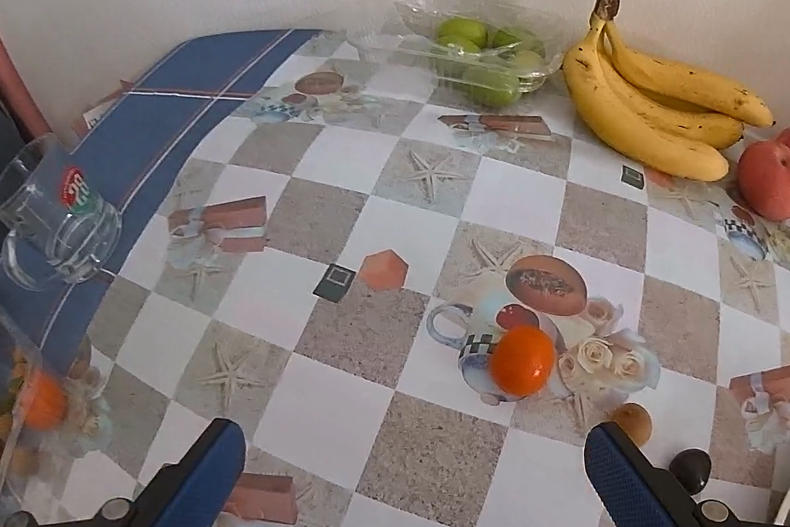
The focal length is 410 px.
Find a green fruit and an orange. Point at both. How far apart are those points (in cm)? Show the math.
Green fruit: pixel (465, 28), depth ~ 34.3 cm
Orange: pixel (524, 357), depth ~ 19.8 cm
Offset in the image plane ~ 30.1 cm
Depth offset = 34.3 - 19.8 = 14.5 cm
Straight-line distance = sqrt(offset in the image plane**2 + depth offset**2) = sqrt(30.1**2 + 14.5**2) = 33.4 cm
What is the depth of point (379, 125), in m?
0.319
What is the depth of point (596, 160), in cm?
29.4
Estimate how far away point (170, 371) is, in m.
0.237
